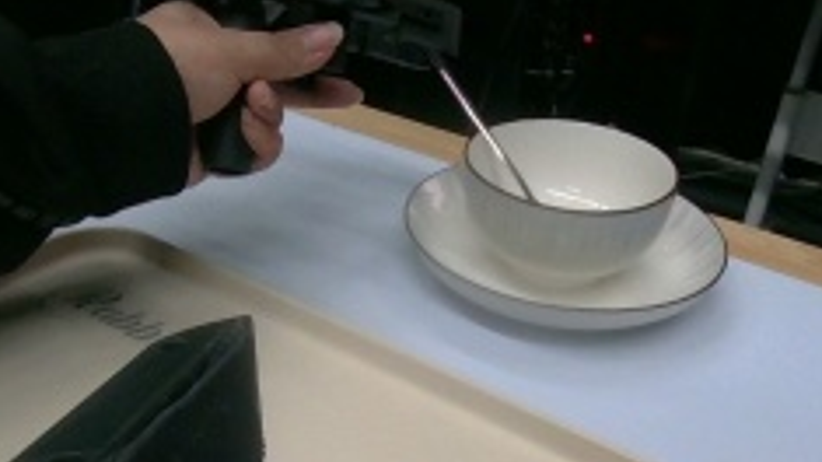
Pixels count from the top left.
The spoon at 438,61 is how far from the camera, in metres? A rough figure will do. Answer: Its depth is about 0.41 metres.
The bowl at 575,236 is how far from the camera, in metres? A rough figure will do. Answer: Its depth is about 0.36 metres.
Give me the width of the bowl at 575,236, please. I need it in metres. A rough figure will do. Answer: Around 0.10 metres, I'd say.
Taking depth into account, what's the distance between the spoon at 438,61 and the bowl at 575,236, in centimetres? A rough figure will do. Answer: About 13 centimetres.
